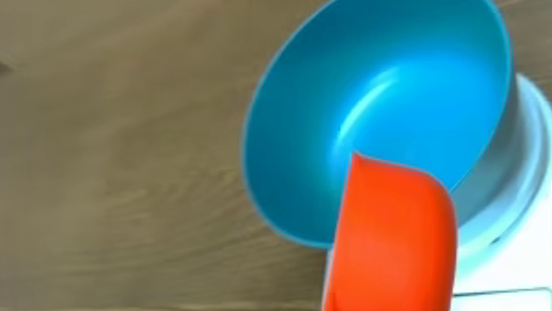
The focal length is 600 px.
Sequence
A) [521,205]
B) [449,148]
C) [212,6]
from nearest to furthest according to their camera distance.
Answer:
[521,205] < [449,148] < [212,6]

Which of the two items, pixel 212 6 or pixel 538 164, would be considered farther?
pixel 212 6

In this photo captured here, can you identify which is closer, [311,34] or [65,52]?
[311,34]

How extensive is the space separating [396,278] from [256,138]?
260 mm

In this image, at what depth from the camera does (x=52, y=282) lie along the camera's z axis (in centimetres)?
63.2

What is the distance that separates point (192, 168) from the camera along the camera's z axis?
1.863ft

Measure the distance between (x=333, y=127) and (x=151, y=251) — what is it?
236mm

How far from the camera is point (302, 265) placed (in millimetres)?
433

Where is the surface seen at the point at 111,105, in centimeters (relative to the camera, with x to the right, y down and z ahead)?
(-18.6, -5.4, 71.5)

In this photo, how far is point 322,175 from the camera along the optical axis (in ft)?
1.292

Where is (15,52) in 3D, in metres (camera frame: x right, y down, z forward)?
(-0.365, -0.142, 0.906)

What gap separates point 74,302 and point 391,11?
0.416 m

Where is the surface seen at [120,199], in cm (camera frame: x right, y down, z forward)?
(-15.5, 4.6, 61.8)

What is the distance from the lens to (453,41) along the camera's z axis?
35.8 centimetres

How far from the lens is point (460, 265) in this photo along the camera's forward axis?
331 millimetres

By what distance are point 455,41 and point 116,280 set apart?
0.377m

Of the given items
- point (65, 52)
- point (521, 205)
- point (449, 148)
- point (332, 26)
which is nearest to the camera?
point (521, 205)

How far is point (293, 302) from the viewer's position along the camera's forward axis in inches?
16.66

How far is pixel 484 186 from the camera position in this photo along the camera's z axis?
28.8 cm

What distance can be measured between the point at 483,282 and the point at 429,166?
7.6 centimetres

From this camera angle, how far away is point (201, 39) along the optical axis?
655mm

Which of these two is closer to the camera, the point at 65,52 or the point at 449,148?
the point at 449,148

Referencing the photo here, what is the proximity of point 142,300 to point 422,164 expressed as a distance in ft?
0.965
